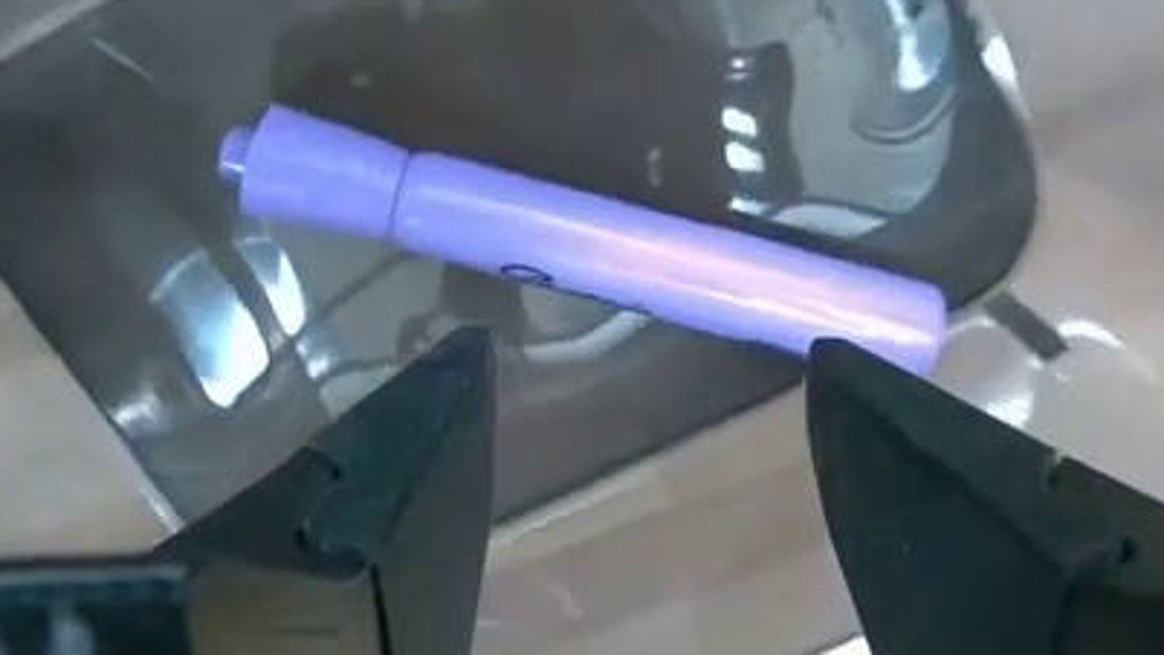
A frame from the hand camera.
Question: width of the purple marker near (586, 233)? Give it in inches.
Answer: 0.7

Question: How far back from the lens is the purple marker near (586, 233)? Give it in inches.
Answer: 6.1

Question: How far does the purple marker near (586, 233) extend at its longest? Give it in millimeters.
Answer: 129

